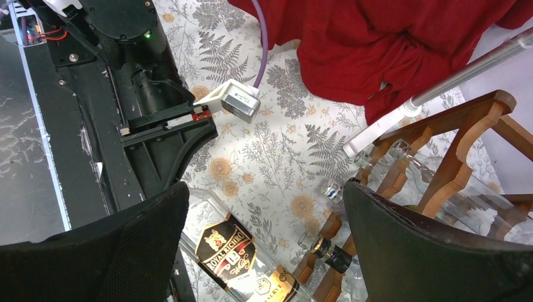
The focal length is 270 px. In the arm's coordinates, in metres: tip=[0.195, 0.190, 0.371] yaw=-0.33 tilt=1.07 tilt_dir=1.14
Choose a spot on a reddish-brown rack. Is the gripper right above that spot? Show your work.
Reddish-brown rack: at (466, 126)
Going straight down, the gripper lands at: (234, 200)
Error right in the image ~ 0.277 m
Error up in the image ~ 0.087 m
Image right, in the arm's axes = (cos(yaw), sin(yaw)) = (cos(-0.33), sin(-0.33)) = (0.946, -0.324)
Image up, in the arm's axes = (-sin(yaw), cos(yaw)) = (0.324, 0.946)
Move = error right * image right + error up * image up = 0.277 * (0.946, -0.324) + 0.087 * (0.324, 0.946) = (0.290, -0.007) m
New position = tip + move = (0.195, 0.190) + (0.290, -0.007) = (0.485, 0.183) m
Length of the move = sqrt(0.290**2 + (-0.007)**2) = 0.290 m
Lined up (within 0.02 m)? 0.290 >= 0.02, so no
